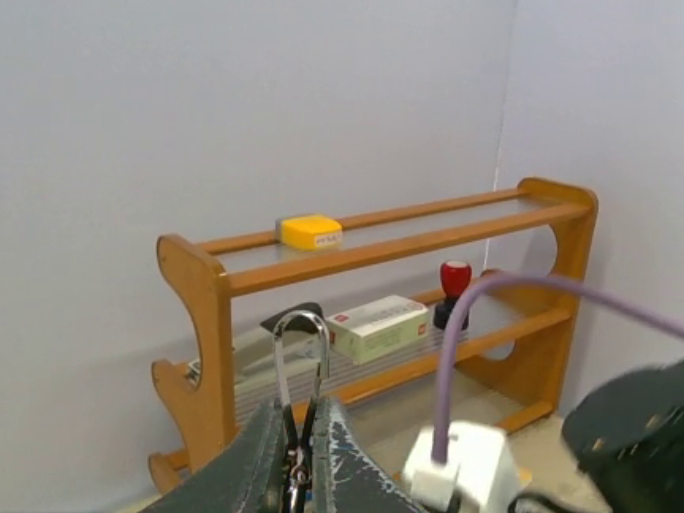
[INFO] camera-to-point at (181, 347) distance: 67 cm
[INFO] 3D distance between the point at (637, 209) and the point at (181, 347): 56 cm
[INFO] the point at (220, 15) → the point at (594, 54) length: 45 cm
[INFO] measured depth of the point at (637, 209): 74 cm
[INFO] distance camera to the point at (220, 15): 61 cm
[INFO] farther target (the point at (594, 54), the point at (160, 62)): The point at (594, 54)
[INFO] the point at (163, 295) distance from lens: 64 cm
